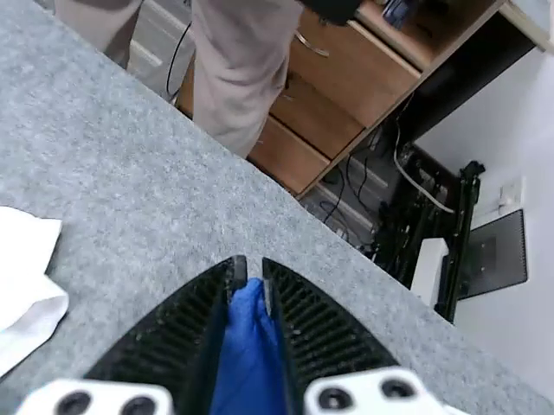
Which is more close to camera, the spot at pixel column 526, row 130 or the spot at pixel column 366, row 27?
spot at pixel column 366, row 27

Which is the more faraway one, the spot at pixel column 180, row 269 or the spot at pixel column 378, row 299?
spot at pixel column 378, row 299

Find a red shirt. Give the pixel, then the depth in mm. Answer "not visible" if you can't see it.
not visible

